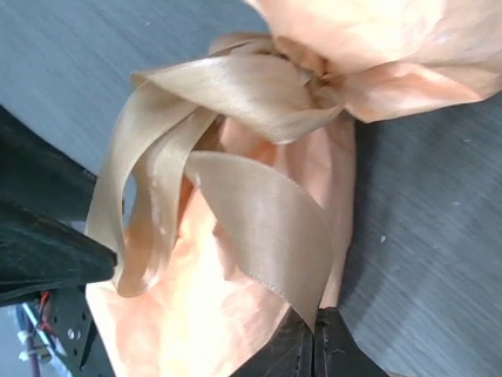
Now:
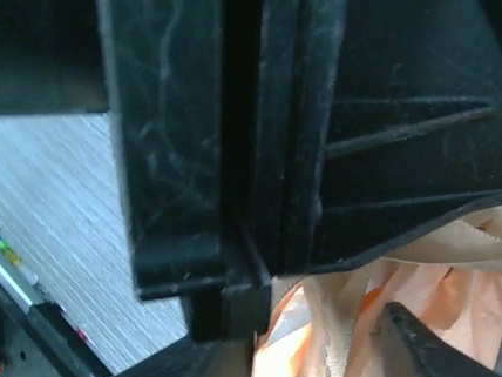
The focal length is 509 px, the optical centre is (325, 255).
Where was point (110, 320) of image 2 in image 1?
hidden
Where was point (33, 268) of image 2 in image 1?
hidden
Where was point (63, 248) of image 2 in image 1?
hidden
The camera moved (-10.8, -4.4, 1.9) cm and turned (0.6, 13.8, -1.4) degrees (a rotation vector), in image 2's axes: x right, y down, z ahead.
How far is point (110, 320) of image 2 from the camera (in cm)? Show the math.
Match in image 1: hidden, so can't triangulate
Depth by eye ≈ 30.4 cm
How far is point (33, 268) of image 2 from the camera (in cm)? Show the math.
Match in image 1: hidden, so can't triangulate
Depth by eye ≈ 33.3 cm
